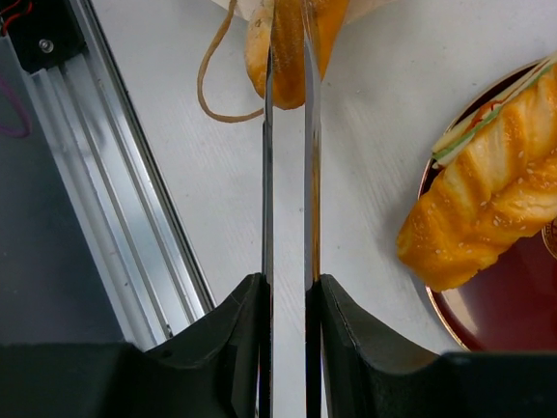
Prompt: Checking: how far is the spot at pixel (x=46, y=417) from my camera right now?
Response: Close to 3.1 centimeters.

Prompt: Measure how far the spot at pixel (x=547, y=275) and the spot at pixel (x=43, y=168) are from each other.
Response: Roughly 50.5 centimeters.

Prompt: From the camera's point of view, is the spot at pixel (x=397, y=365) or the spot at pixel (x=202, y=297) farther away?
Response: The spot at pixel (x=202, y=297) is further away.

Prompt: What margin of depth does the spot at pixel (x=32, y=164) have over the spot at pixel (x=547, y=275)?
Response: Close to 8.5 centimeters.

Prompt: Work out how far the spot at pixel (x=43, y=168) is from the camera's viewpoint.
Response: Estimated at 40.8 centimeters.

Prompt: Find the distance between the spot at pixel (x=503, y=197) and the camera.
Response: The spot at pixel (x=503, y=197) sits about 27.0 centimeters away.

